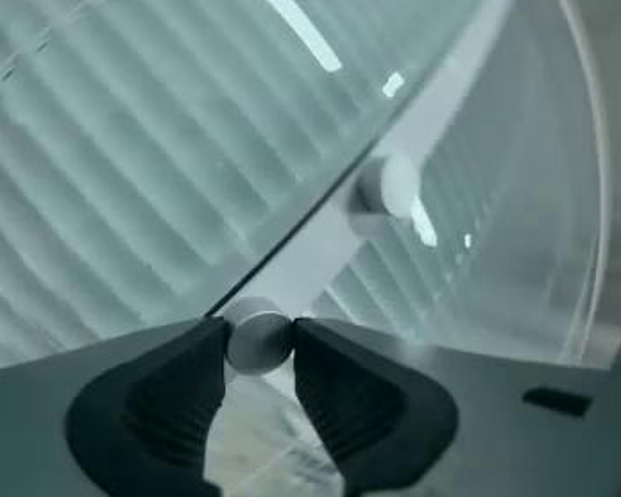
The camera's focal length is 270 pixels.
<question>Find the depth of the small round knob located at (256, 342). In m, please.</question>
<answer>0.105</answer>
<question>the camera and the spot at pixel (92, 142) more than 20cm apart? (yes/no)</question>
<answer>No.</answer>
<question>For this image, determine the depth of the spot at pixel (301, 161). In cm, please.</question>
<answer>14.7</answer>
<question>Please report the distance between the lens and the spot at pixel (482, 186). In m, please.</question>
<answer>0.292</answer>
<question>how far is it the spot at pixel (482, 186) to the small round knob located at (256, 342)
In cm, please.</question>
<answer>30.5</answer>
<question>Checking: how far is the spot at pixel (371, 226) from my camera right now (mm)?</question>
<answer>131</answer>
